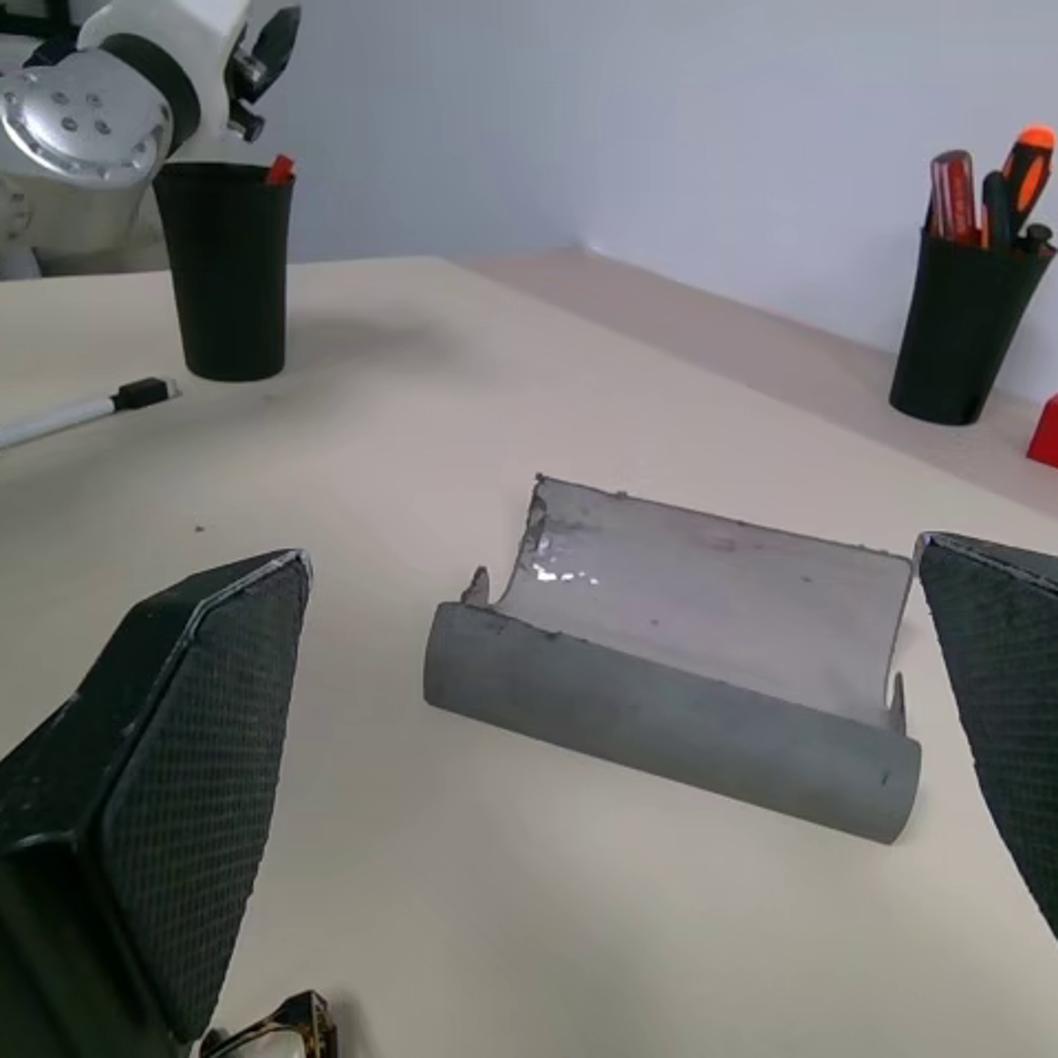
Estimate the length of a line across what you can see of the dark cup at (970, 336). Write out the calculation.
Real size ≈ 11.2 cm
Edge pixels: (953, 424), (987, 251)
Size in the image = √((987 − 953)² + (424 − 251)²) = 176 px
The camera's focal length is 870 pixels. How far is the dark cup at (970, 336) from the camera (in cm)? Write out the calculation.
Depth = focal length × real size / size in the image = 870 × 11.2 / 176 = 55.4 cm
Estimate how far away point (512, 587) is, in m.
0.344
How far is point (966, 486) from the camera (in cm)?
48.6
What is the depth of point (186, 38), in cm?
35.9
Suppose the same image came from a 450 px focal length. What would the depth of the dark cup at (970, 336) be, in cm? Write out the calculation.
Depth = focal length × real size / size in the image = 450 × 11.2 / 176 = 28.6 cm
